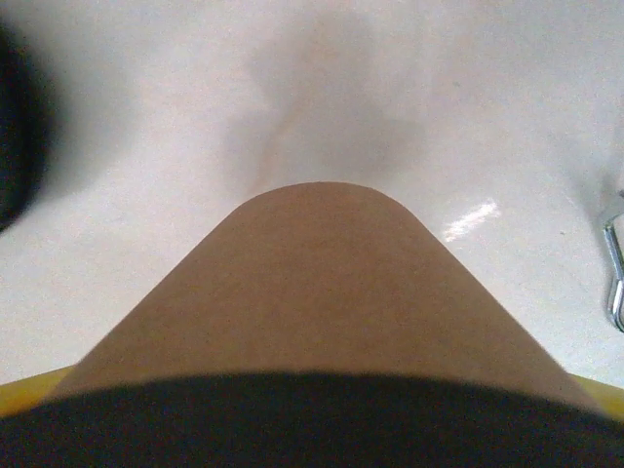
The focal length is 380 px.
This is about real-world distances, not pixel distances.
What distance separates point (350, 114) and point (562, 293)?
0.119 meters

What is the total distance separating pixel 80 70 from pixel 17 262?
0.091m

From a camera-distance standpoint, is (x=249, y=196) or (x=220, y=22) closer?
(x=220, y=22)

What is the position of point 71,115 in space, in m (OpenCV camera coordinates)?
(-0.087, -0.043, 0.138)

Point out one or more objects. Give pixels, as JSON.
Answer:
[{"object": "takeout coffee", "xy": [312, 292]}]

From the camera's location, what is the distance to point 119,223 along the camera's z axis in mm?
156

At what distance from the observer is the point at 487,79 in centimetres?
12.9

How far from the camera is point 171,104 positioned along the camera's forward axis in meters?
0.135

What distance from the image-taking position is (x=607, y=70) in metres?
0.126

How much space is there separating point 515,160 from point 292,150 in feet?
0.269

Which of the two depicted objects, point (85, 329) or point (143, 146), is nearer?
point (143, 146)

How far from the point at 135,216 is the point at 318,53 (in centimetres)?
9.5

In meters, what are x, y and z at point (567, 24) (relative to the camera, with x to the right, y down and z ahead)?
(0.082, -0.067, 0.121)

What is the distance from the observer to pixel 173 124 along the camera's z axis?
13.8 centimetres

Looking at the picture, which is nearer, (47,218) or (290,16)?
(290,16)

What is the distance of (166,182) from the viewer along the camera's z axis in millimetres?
148

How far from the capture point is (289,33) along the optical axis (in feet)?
0.409

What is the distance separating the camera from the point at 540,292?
16.3 cm
